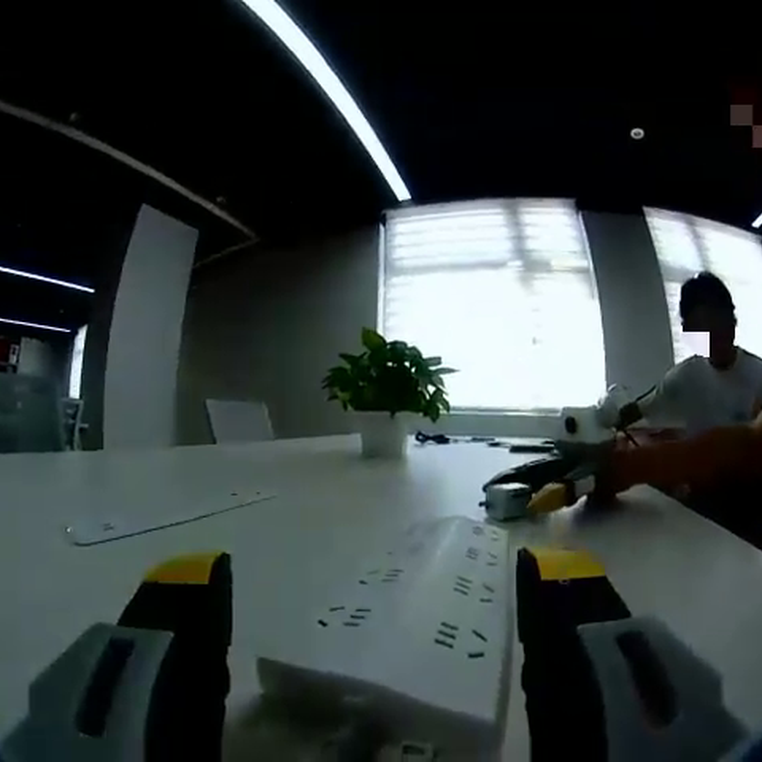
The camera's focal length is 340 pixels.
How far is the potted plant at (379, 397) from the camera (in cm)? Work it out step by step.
Actual size ~ 28.7 cm
Edge pixels: (355, 426), (420, 352)
Apparent size = sqrt((420 - 355)**2 + (426 - 352)**2) = 98 px
Distance from the camera = focal length * actual size / apparent size = 340 * 28.7 / 98 = 99.6 cm
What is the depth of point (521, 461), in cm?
81.0
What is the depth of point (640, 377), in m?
1.813
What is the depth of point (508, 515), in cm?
34.0
